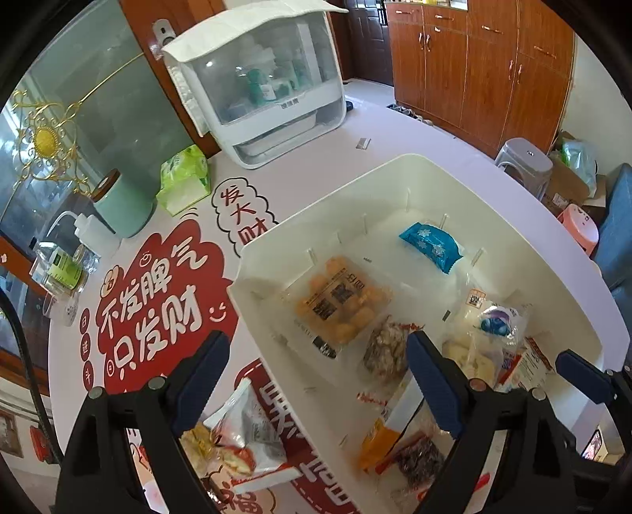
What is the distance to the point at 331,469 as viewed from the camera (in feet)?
0.378

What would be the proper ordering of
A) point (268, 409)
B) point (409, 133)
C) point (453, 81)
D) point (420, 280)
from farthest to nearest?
point (453, 81)
point (409, 133)
point (420, 280)
point (268, 409)

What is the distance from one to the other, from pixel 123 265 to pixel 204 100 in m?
0.354

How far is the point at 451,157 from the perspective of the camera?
341mm

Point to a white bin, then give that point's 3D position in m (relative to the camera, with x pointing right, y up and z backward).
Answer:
(435,166), at (0.129, 0.108, -0.221)

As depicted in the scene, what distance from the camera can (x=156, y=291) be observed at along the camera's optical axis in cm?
33.0

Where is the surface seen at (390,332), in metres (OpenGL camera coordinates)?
(0.066, -0.056, -0.200)

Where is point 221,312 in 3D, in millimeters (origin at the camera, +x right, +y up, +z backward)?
(-118, -55, -289)

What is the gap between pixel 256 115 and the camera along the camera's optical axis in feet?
1.048

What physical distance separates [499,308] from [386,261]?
0.138 m

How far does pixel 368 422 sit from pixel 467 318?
13.1cm

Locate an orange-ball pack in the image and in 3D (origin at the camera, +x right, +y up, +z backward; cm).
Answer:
(338, 305), at (2.1, -3.3, -21.4)

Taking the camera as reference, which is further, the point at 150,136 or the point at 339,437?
the point at 150,136

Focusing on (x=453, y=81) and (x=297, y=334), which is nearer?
(x=297, y=334)

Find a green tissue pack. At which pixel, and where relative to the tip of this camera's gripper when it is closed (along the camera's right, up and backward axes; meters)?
(184, 178), offset (-0.232, 0.195, -0.238)

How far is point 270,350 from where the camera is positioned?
0.182m

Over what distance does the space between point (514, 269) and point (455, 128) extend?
1.832 metres

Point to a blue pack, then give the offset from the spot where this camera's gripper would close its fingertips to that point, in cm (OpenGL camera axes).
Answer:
[431, 246], offset (12.9, 5.9, -11.3)

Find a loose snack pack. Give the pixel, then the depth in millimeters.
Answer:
(237,439), 159 millimeters

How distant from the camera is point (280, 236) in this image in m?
0.225

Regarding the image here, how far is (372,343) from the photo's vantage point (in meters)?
0.200

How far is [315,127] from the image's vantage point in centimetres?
42.2

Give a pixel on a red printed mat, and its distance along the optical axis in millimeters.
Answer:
[158, 301], 321 millimeters
